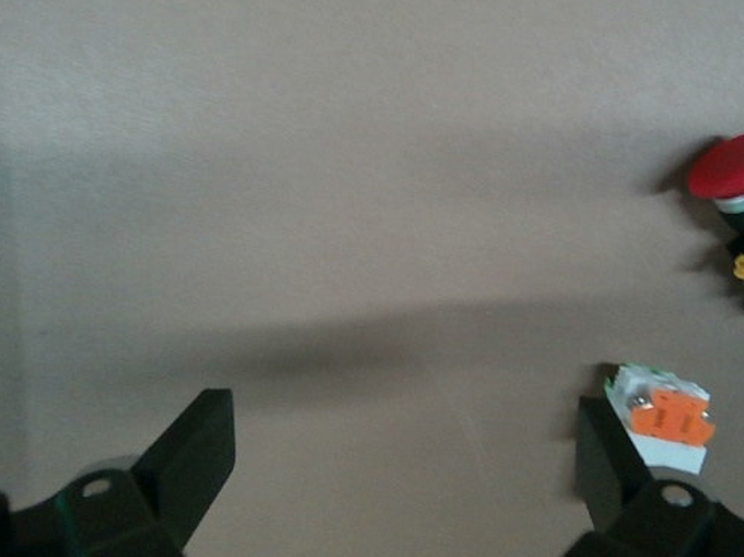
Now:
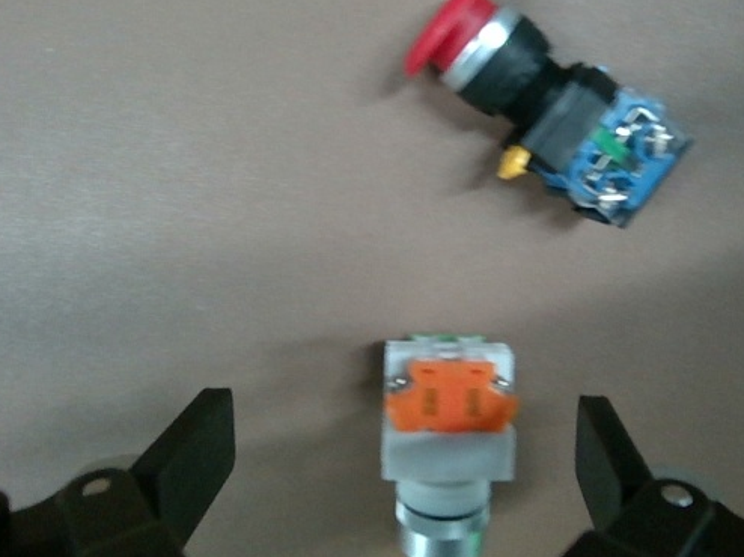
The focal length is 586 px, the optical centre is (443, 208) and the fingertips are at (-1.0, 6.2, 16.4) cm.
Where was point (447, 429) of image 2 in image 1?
[665, 438]
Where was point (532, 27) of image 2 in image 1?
out of view
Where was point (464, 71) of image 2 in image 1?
[743, 205]
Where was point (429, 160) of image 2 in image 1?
[671, 244]
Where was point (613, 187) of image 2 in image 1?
out of view
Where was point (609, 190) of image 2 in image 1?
out of view
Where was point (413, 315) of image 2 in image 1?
[625, 347]
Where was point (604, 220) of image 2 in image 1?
out of view
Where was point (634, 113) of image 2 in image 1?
out of view
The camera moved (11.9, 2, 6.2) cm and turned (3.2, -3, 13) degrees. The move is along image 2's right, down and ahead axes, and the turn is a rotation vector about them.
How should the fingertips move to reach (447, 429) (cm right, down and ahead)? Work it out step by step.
Same point in image 1: (665, 438)
Lens distortion: small
With the camera's turn undone = (665, 438) rotated by (-3.2, 3, -13) degrees = (758, 420)
Shift in x = 758 - 447 = 311 px
Pixels from centre = 758 - 443 = 315 px
Depth = (focal length * move right - pixels from centre * move ahead) / shift = (586 * 11.9 - 315 * 6.2) / 311 = (6973.4 - 1953) / 311 = 5020.4 / 311 = 16.1 cm
Right of the camera = (x - centre x) * depth / focal length = (447 - 443) * 16.1 / 586 = 0.1 cm
Down from the camera = (y - centre y) * depth / focal length = (429 - 208) * 16.1 / 586 = 6.1 cm
Offset = (right, down, depth) - fingertips = (0.1, 6.1, 16.1) - (-1.0, 6.2, 16.4) = (1.1, -0.1, -0.3) cm
If I closed now, would that point be between the fingertips? yes
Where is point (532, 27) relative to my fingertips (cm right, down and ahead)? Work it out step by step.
Same point in image 1: out of view, so can't triangulate
Depth by eye ≈ 15.7 cm
Right of the camera = (x - centre x) * depth / focal length = (532 - 443) * 15.7 / 586 = 2.4 cm
Down from the camera = (y - centre y) * depth / focal length = (27 - 208) * 15.7 / 586 = -4.8 cm
Offset = (right, down, depth) - fingertips = (2.4, -4.8, 15.7) - (-1.0, 6.2, 16.4) = (3.4, -11.0, -0.7) cm
If I closed now, would that point be between the fingertips? no
